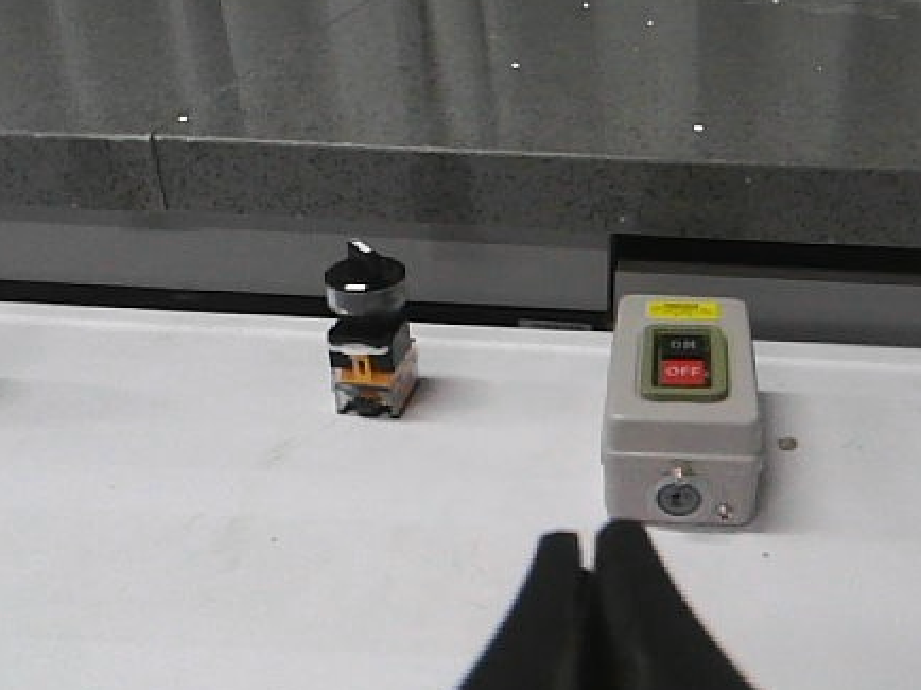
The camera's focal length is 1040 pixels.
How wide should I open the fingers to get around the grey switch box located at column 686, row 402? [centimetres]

roughly 5.8 centimeters

